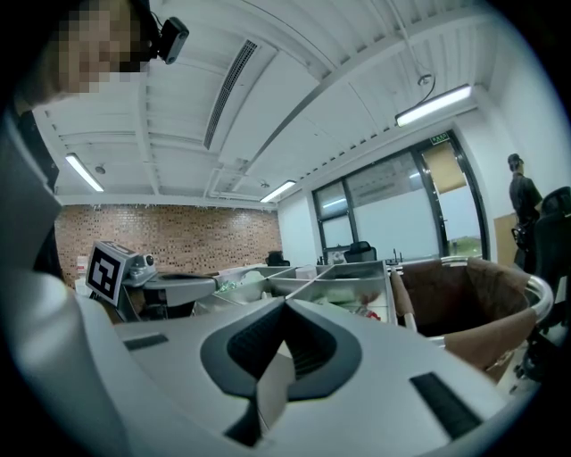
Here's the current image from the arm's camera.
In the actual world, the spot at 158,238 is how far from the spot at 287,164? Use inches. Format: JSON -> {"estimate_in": 135.6}
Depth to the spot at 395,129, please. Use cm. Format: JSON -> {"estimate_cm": 169.8}
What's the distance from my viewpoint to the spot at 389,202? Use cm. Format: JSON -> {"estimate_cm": 223.9}
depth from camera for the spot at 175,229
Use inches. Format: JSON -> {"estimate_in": 108.1}
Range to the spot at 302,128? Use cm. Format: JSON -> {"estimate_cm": 186.7}
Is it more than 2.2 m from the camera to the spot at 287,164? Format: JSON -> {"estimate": true}
